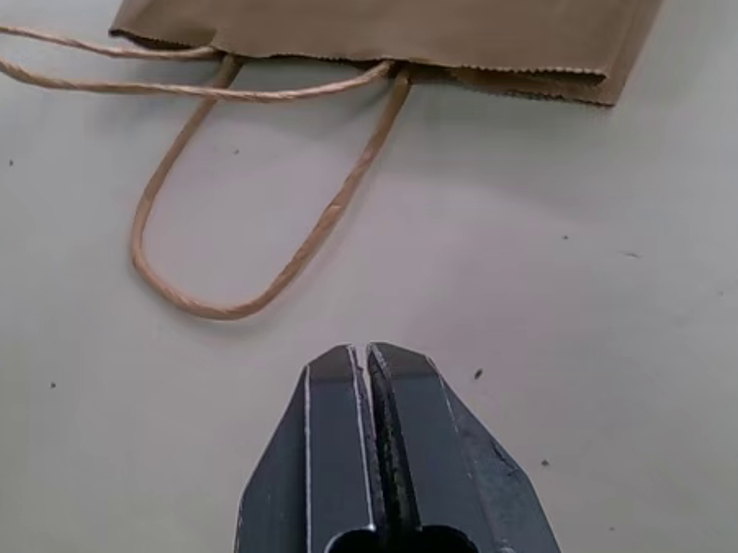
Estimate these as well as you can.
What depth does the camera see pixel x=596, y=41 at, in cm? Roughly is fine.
16 cm
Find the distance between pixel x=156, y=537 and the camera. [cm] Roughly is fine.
14 cm
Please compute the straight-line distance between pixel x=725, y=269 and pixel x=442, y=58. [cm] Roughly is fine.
9 cm
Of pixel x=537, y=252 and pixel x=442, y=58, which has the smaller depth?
pixel x=537, y=252
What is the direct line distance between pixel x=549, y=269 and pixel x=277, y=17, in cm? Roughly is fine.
13 cm
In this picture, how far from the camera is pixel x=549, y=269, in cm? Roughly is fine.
15 cm
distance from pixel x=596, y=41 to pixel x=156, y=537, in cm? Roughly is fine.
15 cm
